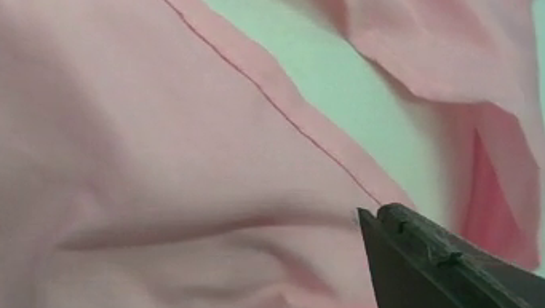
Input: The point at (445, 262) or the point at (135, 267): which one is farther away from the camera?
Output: the point at (135, 267)
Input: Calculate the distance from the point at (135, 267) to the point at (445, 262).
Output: 10.5 centimetres
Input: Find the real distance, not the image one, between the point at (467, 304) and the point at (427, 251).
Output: 1.9 centimetres
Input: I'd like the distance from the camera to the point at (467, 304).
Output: 10.0 centimetres
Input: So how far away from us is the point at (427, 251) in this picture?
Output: 11.8 centimetres
